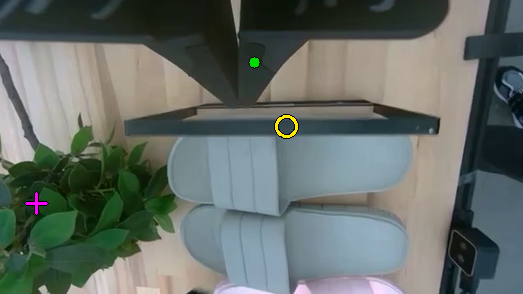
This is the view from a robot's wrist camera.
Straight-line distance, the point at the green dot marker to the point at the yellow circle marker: 11 cm.
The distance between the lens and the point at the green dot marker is 7 cm.
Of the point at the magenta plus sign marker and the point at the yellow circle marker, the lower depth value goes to the point at the yellow circle marker.
